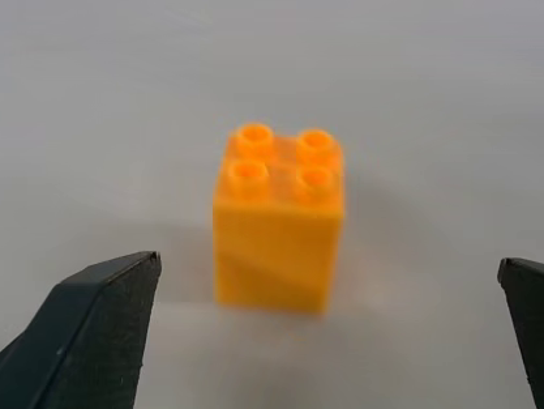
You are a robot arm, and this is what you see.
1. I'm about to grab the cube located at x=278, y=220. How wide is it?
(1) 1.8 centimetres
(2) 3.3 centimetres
(2) 3.3 centimetres
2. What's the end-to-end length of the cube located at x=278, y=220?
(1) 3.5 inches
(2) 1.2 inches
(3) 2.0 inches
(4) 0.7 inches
(3) 2.0 inches
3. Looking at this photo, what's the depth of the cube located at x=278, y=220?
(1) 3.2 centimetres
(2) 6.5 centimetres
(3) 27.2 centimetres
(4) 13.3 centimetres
(4) 13.3 centimetres
